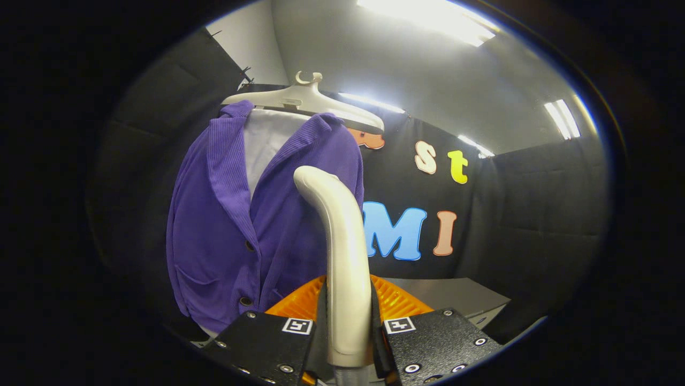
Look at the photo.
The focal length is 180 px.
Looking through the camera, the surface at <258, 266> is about 217 millimetres away.
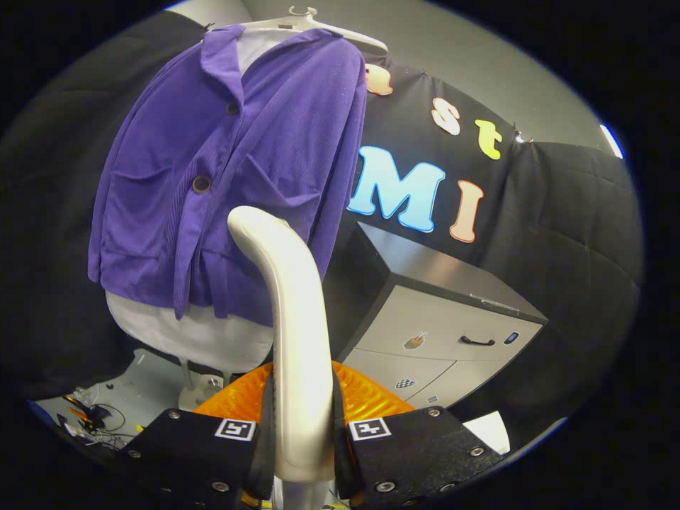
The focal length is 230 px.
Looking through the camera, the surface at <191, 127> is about 214 millimetres away.
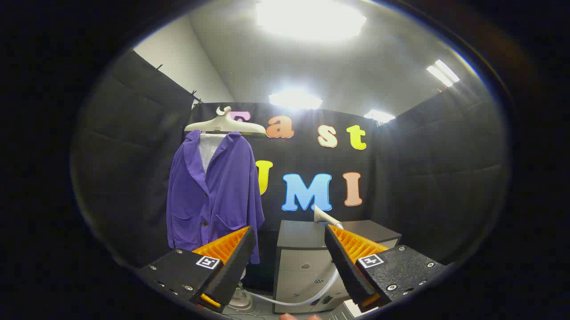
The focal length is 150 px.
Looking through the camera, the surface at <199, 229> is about 396 millimetres away.
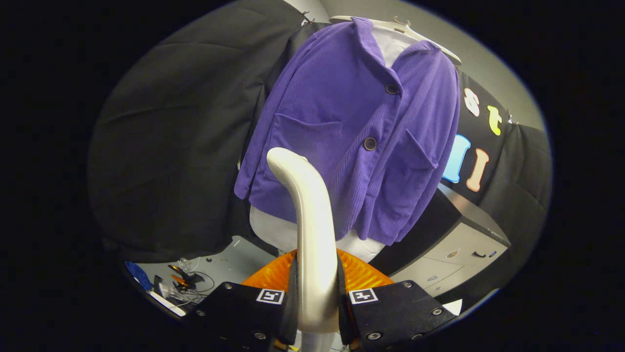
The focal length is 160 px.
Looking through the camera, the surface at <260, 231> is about 403 millimetres away.
